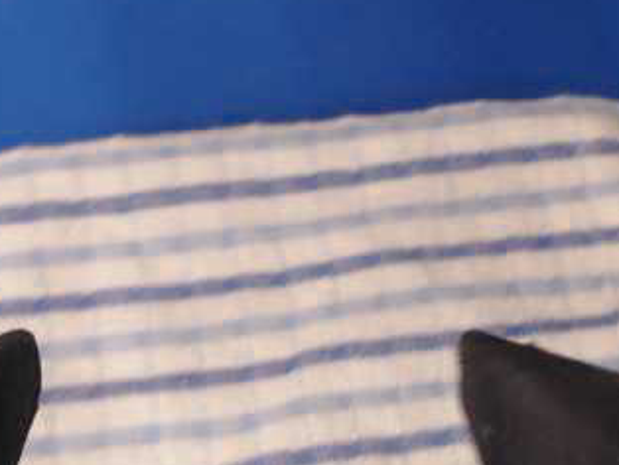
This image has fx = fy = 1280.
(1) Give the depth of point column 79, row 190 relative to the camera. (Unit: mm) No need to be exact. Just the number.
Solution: 353
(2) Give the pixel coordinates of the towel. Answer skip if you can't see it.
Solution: column 168, row 290
